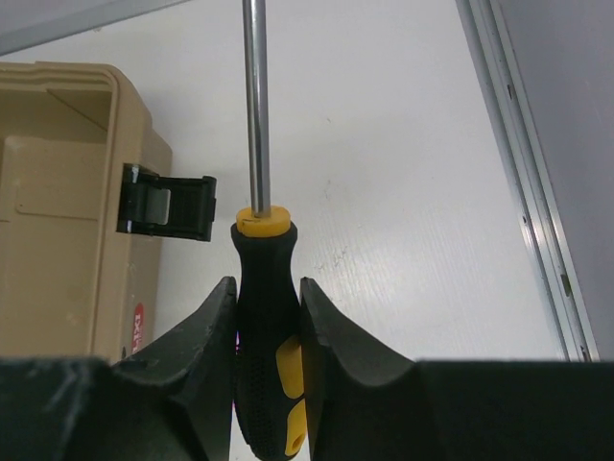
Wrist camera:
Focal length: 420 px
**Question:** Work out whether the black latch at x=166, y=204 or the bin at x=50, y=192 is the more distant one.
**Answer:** bin

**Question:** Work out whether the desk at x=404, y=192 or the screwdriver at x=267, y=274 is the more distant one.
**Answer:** desk

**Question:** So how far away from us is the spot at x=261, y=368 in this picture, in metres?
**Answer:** 0.130

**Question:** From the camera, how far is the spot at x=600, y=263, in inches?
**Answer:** 18.3

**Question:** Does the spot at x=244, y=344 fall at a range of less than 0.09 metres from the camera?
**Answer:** No

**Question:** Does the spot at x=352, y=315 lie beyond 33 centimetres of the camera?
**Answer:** Yes

